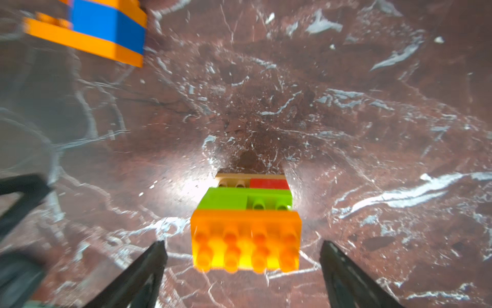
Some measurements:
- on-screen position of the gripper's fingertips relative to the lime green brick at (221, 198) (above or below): Below
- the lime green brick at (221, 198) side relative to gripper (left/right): Left
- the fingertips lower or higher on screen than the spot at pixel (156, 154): Lower
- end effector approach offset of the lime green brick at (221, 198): 0.031 m
